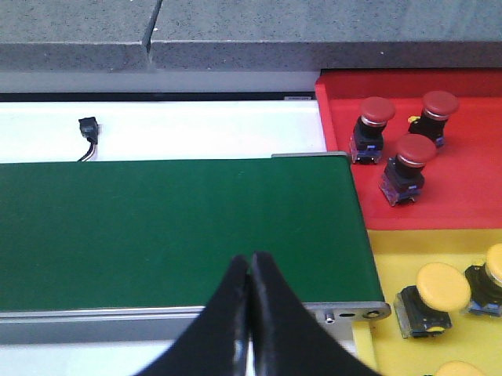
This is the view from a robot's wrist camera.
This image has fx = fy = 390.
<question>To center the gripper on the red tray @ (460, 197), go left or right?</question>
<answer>right</answer>
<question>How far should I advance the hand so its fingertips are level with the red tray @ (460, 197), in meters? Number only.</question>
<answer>0.298</answer>
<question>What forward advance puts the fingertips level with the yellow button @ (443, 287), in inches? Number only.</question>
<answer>5.6</answer>
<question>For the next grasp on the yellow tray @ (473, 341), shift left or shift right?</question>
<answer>right</answer>
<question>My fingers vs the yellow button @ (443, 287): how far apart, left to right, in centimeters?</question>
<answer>13.8 to the right</answer>
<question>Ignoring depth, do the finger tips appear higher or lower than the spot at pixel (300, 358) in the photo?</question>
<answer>higher</answer>
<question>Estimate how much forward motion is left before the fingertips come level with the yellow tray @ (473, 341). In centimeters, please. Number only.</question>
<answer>16.6</answer>
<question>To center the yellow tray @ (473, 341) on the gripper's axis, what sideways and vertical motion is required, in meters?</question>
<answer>0.188 to the right, 0.175 down</answer>
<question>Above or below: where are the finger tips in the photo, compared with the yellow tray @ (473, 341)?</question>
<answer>above</answer>
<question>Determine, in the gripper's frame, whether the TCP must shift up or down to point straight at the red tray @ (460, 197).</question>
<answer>down</answer>
